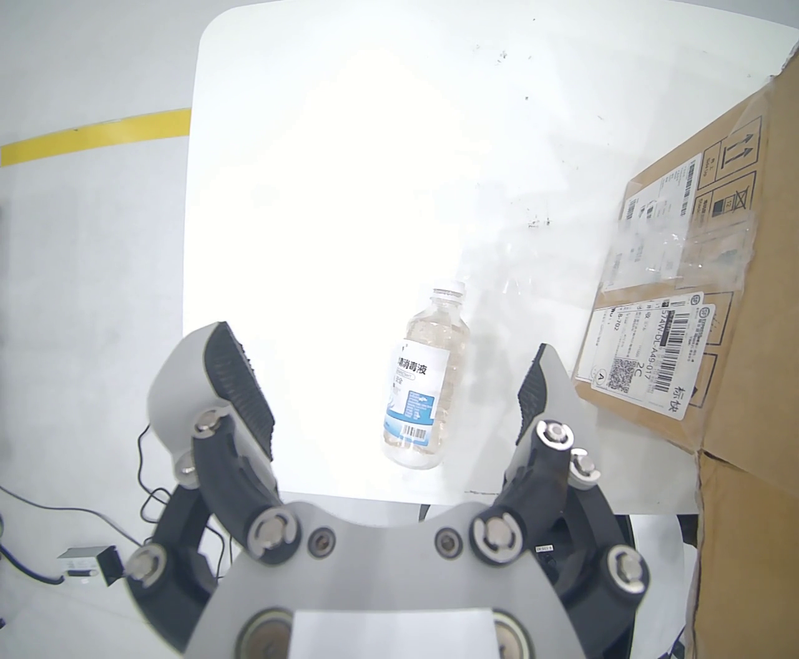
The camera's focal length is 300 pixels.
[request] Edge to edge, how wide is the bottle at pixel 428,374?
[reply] 61 millimetres
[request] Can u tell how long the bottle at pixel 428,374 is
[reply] 180 millimetres
